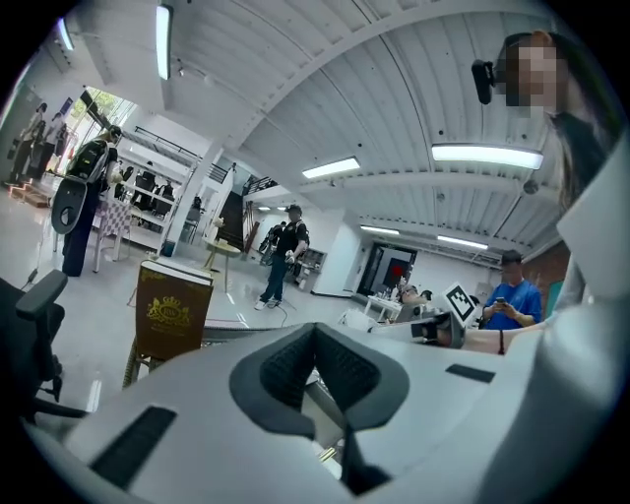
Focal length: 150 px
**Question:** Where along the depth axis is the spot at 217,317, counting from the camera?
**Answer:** around 1.40 meters

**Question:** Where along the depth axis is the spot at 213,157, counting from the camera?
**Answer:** around 2.50 meters

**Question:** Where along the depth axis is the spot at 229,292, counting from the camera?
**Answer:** around 2.13 meters

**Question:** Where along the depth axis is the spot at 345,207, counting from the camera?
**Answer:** around 4.38 meters

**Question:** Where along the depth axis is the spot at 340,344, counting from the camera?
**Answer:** around 0.08 meters

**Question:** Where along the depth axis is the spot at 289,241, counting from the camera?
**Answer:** around 2.20 meters

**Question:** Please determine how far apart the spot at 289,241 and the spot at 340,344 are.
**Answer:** around 2.16 meters

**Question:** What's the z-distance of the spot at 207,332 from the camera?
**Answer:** around 0.39 meters

